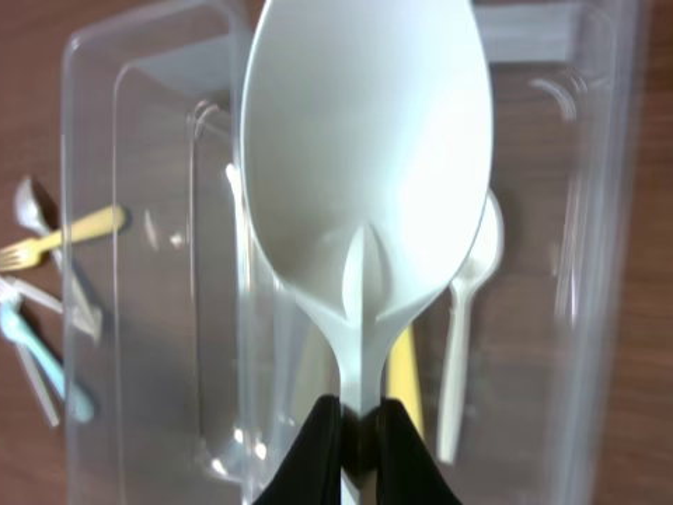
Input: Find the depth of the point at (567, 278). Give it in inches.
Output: 9.9
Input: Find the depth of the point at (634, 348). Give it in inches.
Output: 9.3
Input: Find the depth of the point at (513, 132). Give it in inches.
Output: 10.4
